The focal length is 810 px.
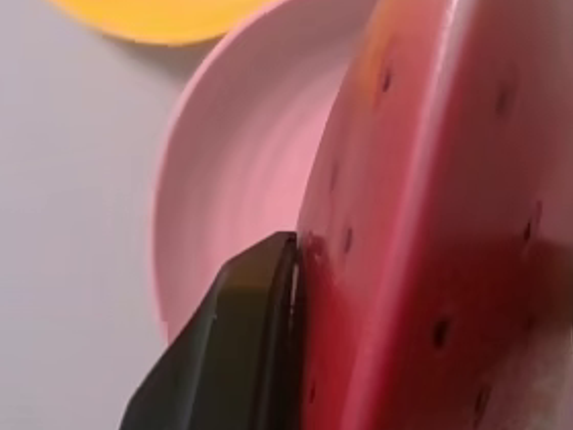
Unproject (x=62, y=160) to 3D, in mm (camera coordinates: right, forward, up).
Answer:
(-84, 316, 20)

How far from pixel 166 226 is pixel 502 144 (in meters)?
0.172

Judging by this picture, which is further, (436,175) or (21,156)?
(21,156)

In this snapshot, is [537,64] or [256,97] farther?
[256,97]

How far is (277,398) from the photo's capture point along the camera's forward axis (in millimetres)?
90

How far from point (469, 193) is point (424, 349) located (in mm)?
16

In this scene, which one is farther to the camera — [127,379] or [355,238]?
[127,379]

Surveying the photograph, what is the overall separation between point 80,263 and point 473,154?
27.3cm

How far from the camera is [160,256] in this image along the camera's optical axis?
9.74 inches

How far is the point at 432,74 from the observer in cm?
7.2

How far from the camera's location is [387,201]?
76 mm

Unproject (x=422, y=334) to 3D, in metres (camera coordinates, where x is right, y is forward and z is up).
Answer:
(0.013, 0.078, -0.012)

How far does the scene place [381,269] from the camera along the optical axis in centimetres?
7.5

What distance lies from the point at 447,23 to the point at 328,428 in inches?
1.59

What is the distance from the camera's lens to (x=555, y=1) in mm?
82

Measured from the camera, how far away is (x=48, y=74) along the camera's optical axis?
305 millimetres

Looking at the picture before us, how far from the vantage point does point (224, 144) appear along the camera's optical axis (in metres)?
0.225

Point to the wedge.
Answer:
[451,246]
